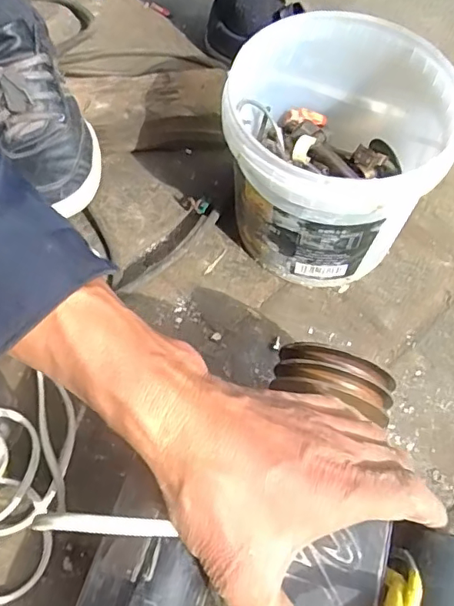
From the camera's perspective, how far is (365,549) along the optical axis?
0.289 m

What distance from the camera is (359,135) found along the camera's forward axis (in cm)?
63.1

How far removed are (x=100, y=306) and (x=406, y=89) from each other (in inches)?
16.43

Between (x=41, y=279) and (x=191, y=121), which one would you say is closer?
(x=41, y=279)

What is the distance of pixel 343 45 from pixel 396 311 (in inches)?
10.89

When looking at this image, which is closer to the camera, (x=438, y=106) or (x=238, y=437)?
(x=238, y=437)

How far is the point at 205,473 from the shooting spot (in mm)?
257

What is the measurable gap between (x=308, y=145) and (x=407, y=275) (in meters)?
0.177

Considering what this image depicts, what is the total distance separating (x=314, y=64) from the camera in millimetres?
553

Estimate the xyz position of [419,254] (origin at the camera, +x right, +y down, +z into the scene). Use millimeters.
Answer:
(215, -55, 604)

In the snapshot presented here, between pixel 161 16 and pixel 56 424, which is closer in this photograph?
pixel 56 424

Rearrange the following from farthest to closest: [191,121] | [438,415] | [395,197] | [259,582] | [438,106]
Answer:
1. [191,121]
2. [438,415]
3. [438,106]
4. [395,197]
5. [259,582]

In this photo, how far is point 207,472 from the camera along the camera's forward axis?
0.846 ft

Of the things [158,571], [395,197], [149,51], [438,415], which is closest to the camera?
[158,571]

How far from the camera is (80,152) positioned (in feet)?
1.777

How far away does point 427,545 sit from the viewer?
0.294m

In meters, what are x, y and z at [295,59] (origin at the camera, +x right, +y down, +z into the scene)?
(0.071, -0.250, 0.546)

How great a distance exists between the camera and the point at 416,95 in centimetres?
52.2

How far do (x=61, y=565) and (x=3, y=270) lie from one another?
322 millimetres

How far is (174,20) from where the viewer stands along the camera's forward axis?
811 mm

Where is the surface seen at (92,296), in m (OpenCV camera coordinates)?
(-0.068, -0.004, 0.281)

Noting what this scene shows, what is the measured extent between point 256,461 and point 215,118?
0.448 m

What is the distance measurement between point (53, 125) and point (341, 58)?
0.299m
